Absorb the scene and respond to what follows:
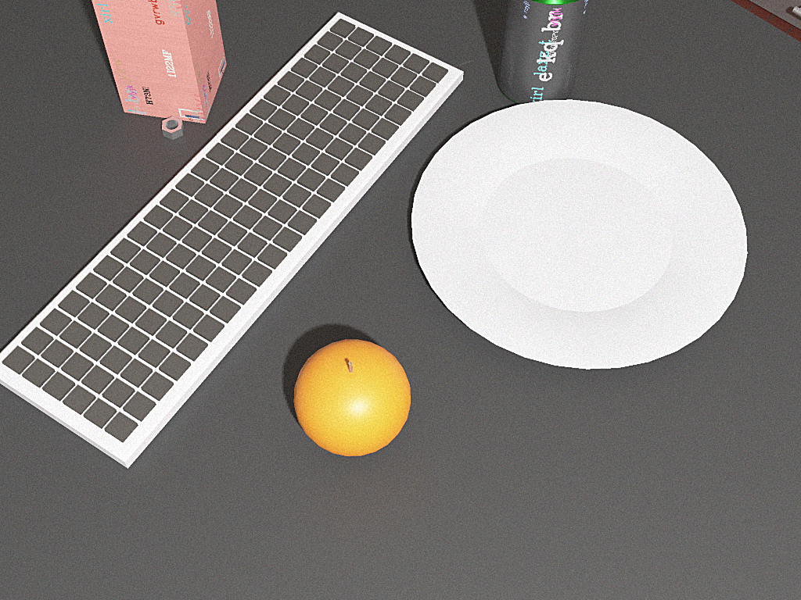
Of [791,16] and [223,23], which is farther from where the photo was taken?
[791,16]

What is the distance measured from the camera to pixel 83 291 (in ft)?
2.690

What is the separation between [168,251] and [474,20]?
1.176 feet

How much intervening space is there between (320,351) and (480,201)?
214 millimetres

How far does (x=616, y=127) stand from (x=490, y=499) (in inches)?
13.47

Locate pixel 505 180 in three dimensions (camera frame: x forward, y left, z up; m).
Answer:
(0.897, -0.084, 0.096)

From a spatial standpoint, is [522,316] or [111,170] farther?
[111,170]

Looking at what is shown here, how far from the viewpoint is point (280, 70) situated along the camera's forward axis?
948mm

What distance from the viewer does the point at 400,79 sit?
93.8cm

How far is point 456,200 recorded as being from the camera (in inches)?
34.54

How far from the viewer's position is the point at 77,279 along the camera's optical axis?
83.0 cm

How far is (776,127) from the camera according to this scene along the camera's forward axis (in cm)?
93.5

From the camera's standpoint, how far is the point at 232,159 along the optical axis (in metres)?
0.889

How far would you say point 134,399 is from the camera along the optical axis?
0.772 meters

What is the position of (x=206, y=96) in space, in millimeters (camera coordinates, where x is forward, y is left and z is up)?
(924, 160, 168)

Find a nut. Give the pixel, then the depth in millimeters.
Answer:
(171,123), 927 millimeters

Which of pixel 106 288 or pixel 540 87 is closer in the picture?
pixel 106 288

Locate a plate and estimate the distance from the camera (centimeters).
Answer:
(579,233), 86.9 centimeters

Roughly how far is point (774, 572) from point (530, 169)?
360 millimetres
